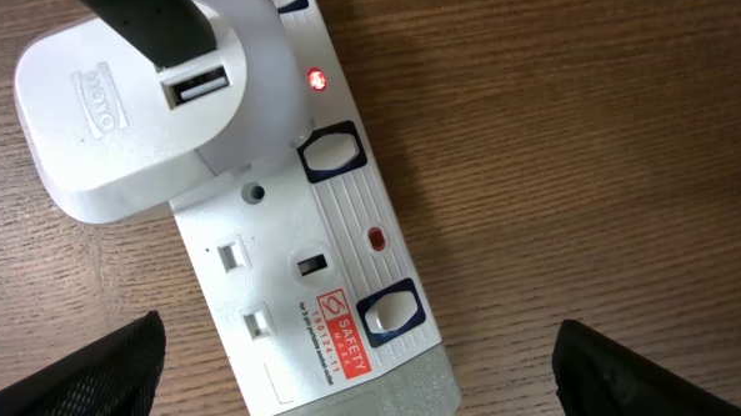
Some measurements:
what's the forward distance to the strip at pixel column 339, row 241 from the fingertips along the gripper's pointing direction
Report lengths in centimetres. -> 3.5
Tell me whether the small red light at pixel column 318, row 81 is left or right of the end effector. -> left
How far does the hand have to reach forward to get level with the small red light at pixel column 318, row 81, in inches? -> 2.1
